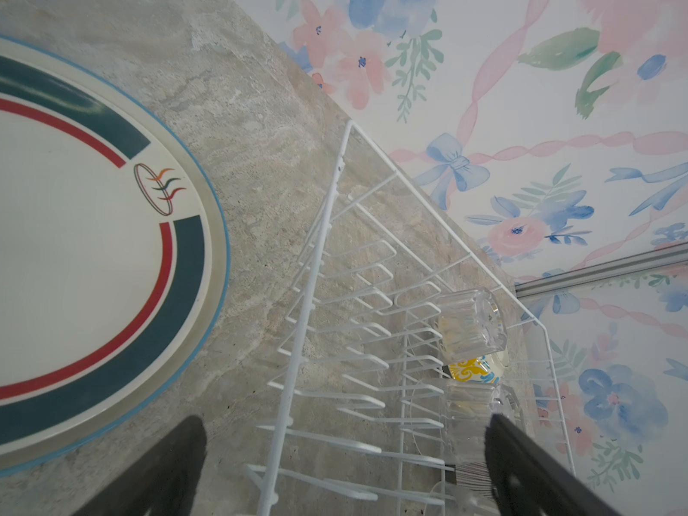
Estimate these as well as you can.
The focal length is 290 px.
Aligning with the plate @ (84, 251). Lateral correction? Vertical correction? Report lengths in cm. Answer: Left by 15.0 centimetres, up by 1.9 centimetres.
fingertips to the plate @ (84, 251), forward component along the gripper's pointing direction only? Report lengths in cm. Answer: 9.3 centimetres.
